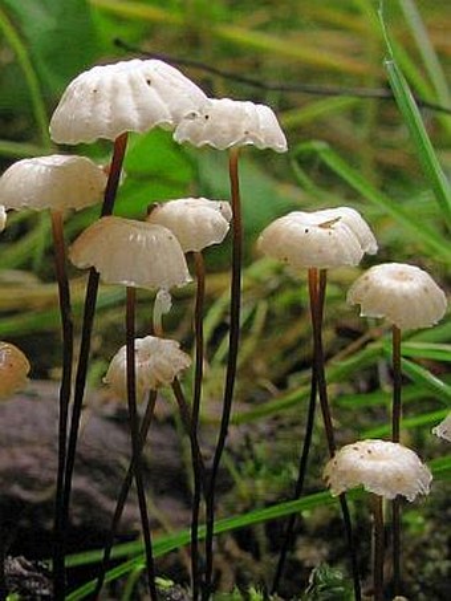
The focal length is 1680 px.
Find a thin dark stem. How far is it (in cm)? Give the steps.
Position in the image: (82, 353)
Edge pixels: (55, 596), (122, 134)
Span in the image = √((122 - 55)² + (596 - 134)²) = 467 px
Actual span ≈ 4.8 cm
Distance from the camera = focal length · actual span / span in the image = 1680 · 4.8 / 467 = 17.3 cm
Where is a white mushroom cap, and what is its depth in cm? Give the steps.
Position in the image: (124, 101)
Edge pixels: (52, 117), (195, 85)
Span in the image = √((195 - 52)² + (117 - 85)²) = 147 px
Actual span ≈ 1.4 cm
Distance from the camera = focal length · actual span / span in the image = 1680 · 1.4 / 147 = 16.0 cm
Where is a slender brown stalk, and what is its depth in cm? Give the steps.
Position in the image: (64, 392)
Edge pixels: (59, 588), (61, 214)
Span in the image = √((61 - 59)² + (588 - 214)²) = 374 px
Actual span ≈ 4.0 cm
Distance from the camera = focal length · actual span / span in the image = 1680 · 4.0 / 374 = 18.0 cm
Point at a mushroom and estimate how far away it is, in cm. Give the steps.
Position in the image: (230, 134)
Edge pixels: (210, 588), (234, 102)
Span in the image = √((234 - 210)² + (588 - 102)²) = 487 px
Actual span ≈ 5.1 cm
Distance from the camera = focal length · actual span / span in the image = 1680 · 5.1 / 487 = 17.6 cm
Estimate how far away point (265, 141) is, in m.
0.17
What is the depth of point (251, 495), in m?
0.24
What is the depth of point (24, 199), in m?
0.17
